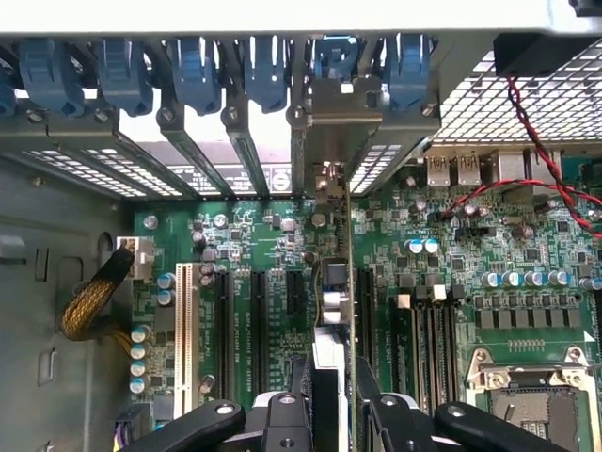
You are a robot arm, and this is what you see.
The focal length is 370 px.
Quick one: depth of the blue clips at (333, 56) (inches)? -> Roughly 4.3 in
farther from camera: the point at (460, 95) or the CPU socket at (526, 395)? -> The CPU socket at (526, 395)
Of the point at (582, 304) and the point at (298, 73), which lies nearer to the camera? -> The point at (298, 73)
